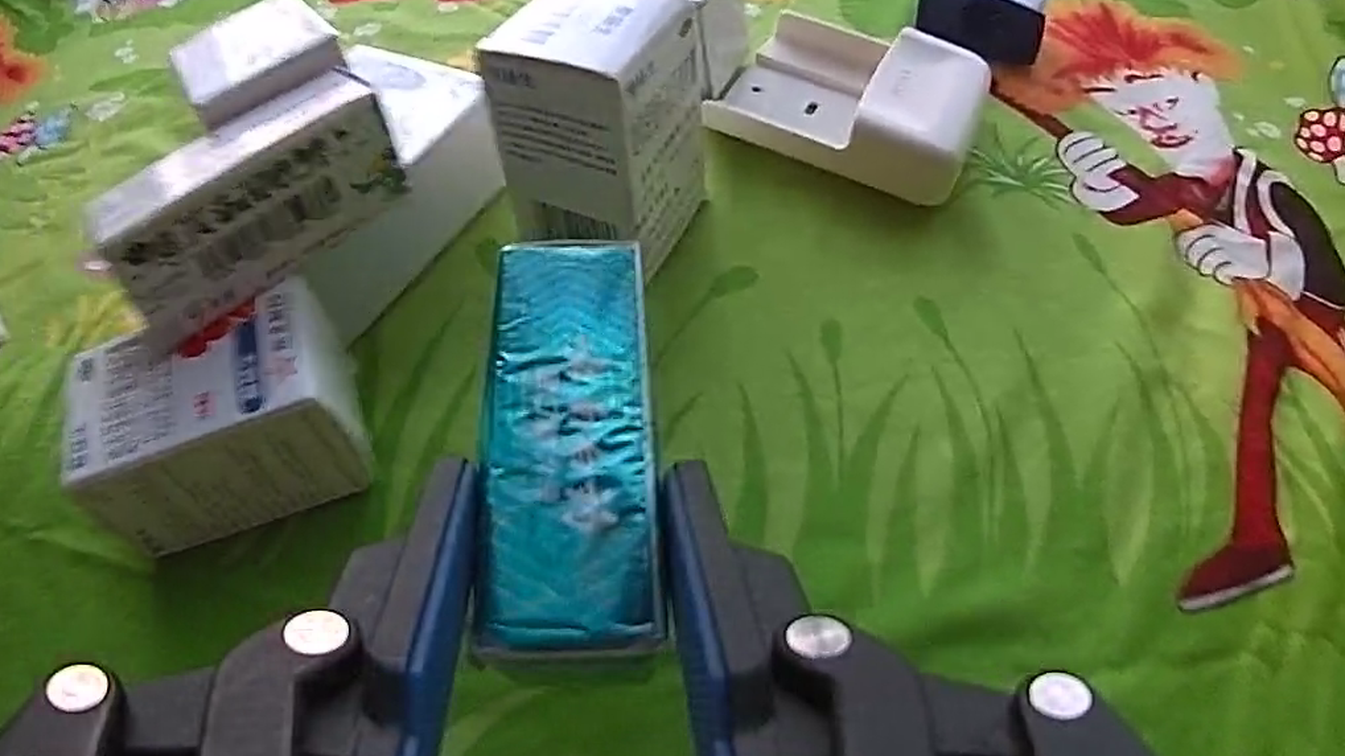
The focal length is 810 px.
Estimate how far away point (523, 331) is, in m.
0.130
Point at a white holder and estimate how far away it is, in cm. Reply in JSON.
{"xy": [887, 116], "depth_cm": 21.6}
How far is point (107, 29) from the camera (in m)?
0.399
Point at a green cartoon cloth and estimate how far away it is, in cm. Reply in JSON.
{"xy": [1232, 409], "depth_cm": 16.2}
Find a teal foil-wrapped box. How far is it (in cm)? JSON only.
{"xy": [571, 588], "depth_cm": 10.4}
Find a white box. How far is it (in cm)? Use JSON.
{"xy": [181, 451], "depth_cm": 15.9}
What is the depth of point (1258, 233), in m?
0.197
